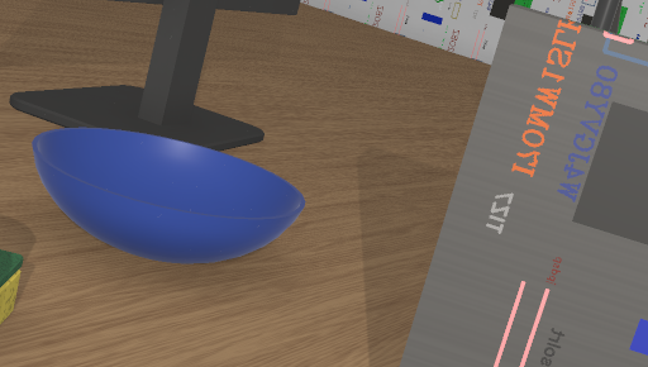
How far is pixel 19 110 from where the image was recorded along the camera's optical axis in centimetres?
88.1

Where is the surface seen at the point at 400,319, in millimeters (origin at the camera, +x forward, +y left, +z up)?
(621, -48, -86)

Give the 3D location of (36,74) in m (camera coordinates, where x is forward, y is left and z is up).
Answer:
(1.052, 0.298, 0.113)

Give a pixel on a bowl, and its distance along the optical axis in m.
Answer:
[163, 185], 0.705 m

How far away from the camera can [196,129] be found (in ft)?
3.120

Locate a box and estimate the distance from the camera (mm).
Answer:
(628, 271), 408 mm

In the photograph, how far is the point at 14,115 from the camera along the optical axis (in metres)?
0.862

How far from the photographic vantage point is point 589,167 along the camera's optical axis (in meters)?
0.405

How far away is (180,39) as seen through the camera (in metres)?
0.909

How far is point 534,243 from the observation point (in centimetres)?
41.5

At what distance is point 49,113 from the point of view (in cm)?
86.9

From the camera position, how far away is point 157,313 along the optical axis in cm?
53.5

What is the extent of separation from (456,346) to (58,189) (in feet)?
0.867
